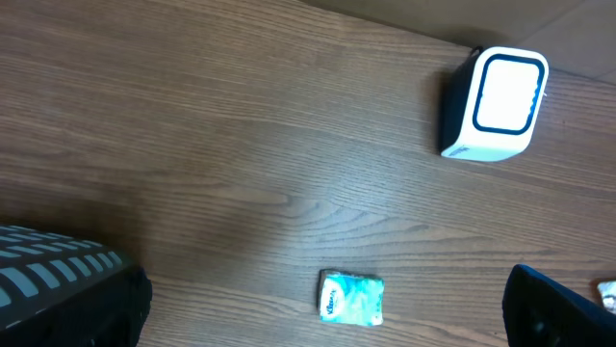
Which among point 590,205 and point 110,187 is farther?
point 590,205

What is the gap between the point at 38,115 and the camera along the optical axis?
36.9 centimetres

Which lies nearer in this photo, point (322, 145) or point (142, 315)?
point (142, 315)

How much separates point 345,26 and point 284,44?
87 millimetres

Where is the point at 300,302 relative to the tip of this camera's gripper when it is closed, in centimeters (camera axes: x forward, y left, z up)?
(28.6, 1.0, -12.2)

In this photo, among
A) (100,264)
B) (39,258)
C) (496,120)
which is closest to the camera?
(39,258)

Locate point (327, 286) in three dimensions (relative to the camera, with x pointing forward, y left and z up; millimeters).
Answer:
(364, -21, -131)

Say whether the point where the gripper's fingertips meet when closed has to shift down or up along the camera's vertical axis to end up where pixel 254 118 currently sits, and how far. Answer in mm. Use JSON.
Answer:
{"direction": "up", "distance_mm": 105}

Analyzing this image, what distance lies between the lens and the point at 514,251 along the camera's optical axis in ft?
1.366

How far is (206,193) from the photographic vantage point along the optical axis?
15.00 inches

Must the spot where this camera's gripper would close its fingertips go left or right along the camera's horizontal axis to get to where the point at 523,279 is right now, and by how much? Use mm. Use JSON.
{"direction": "right", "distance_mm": 52}

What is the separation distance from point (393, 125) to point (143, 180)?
0.321 meters

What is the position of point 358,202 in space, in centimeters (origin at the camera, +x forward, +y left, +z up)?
(39.9, -6.2, -3.6)

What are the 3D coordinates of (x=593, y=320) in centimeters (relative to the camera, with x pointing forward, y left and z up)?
(5.5, -5.0, -2.6)

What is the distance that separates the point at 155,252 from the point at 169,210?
0.051 metres

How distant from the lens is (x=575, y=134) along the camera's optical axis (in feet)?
1.450

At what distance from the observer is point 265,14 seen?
1.344 feet

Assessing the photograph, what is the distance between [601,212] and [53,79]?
2.435 ft

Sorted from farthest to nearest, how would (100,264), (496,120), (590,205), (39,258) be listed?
(590,205) → (496,120) → (100,264) → (39,258)

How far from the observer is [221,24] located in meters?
0.402

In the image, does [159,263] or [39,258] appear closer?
[39,258]

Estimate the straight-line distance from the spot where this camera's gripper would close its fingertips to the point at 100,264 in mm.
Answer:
273

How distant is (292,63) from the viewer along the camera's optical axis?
407mm

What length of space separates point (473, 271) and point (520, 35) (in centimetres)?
43.2

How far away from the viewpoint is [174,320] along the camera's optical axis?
0.364 m

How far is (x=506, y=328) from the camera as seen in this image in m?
0.081

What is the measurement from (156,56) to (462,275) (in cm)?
48.1
